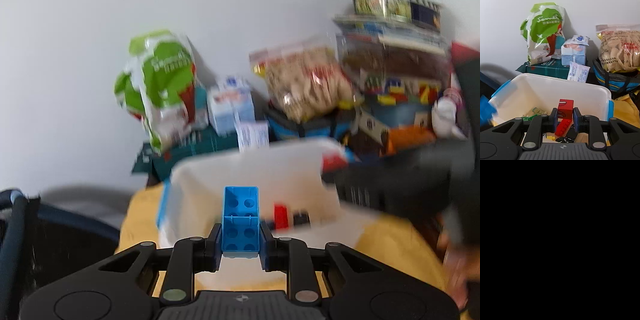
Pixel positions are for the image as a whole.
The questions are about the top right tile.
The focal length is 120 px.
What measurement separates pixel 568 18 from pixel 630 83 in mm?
438

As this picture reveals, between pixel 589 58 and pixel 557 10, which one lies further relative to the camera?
pixel 589 58

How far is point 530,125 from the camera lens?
0.079 metres

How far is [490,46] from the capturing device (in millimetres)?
808

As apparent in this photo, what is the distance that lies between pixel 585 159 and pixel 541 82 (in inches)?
12.04

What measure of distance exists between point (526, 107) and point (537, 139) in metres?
0.350

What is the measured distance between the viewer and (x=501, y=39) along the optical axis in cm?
74.9

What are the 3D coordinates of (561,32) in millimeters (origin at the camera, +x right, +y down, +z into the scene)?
(4, -230, 533)

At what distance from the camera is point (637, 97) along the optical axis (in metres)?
0.436

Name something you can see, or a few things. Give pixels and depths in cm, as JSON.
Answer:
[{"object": "tissue pack", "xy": [574, 50], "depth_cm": 47.4}, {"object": "yellow cloth", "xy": [625, 112], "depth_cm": 32.4}, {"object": "green snack bag", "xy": [544, 32], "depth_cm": 49.8}, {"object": "white container", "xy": [550, 84], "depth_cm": 33.3}, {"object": "red brick", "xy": [562, 126], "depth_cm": 32.3}]

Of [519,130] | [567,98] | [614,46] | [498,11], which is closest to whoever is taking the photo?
[519,130]

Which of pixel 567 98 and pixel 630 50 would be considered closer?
pixel 567 98

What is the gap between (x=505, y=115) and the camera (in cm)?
29.9

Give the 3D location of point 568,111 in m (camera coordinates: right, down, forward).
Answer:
(0.009, 0.036, 0.131)

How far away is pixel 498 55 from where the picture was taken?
2.741 feet

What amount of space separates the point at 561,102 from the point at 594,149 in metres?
0.097

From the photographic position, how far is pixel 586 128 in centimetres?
9.0

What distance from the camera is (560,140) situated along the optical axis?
296 millimetres
